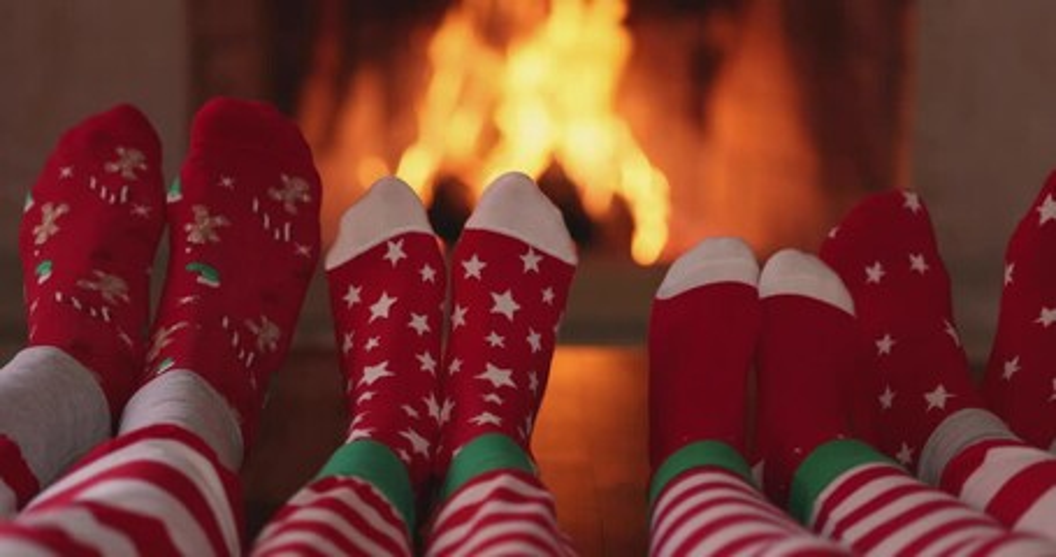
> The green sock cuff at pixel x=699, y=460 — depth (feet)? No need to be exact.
5 feet
